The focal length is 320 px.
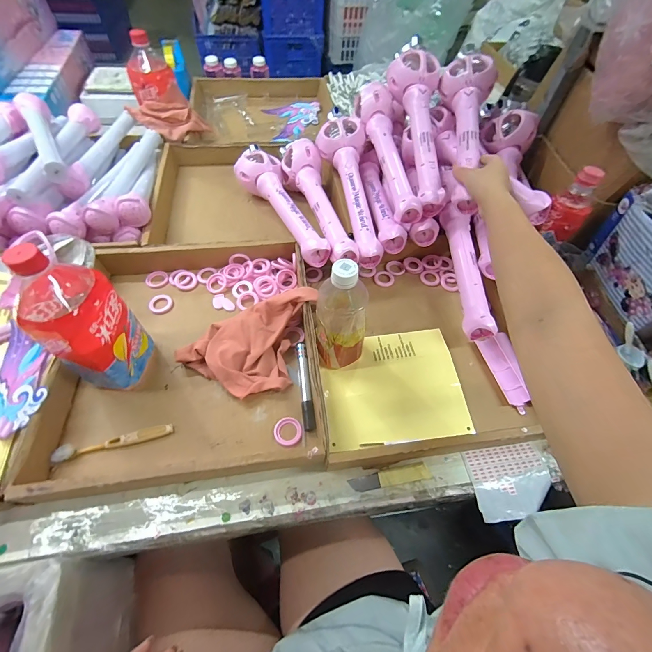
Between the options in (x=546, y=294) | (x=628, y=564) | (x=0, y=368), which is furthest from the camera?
(x=0, y=368)

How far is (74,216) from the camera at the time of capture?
52.7 centimetres

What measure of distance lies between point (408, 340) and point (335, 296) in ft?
0.505

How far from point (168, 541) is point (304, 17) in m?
2.326

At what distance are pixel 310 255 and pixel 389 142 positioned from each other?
29.4 cm

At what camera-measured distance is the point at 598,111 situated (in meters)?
0.466

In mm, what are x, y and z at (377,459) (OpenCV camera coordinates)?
(62, 158, 379)

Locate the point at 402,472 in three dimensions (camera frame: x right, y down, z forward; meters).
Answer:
(0.099, 0.191, 0.416)

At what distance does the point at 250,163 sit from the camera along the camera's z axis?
657mm

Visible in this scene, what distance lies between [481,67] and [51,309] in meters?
0.794

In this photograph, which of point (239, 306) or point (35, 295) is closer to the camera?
point (35, 295)

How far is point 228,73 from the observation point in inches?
36.78

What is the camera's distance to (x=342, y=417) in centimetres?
44.8

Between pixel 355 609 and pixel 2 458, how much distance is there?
0.467m

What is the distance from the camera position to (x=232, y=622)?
1.426ft

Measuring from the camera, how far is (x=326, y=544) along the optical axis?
514 millimetres

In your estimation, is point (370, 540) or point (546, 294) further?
point (370, 540)

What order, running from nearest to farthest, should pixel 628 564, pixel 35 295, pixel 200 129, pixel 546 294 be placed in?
pixel 628 564, pixel 546 294, pixel 35 295, pixel 200 129

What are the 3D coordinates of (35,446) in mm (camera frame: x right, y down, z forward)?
(-342, 141, 375)

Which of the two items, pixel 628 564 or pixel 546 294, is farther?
pixel 546 294

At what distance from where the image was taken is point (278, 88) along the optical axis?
0.954 metres

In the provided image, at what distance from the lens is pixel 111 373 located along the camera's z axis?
1.353 ft

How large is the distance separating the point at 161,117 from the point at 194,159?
0.368ft
